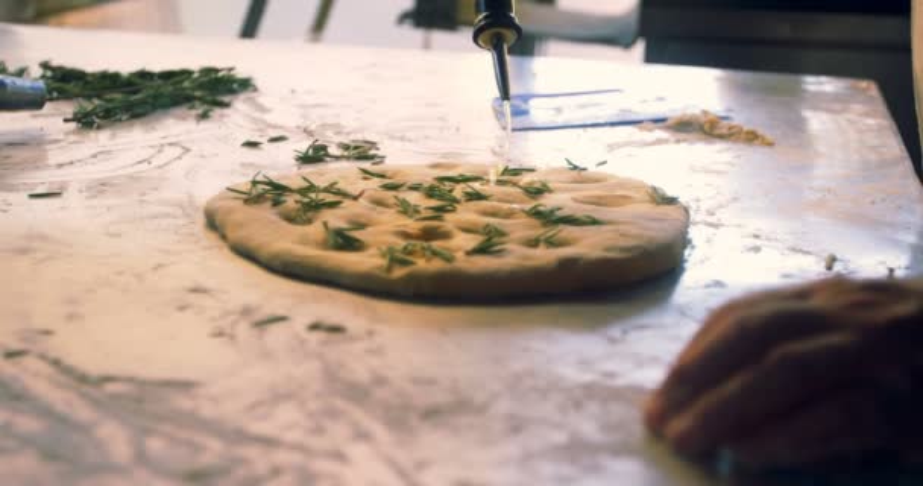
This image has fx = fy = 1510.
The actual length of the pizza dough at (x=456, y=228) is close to 27.0 cm.
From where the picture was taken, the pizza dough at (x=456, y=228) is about 86.6 cm away.
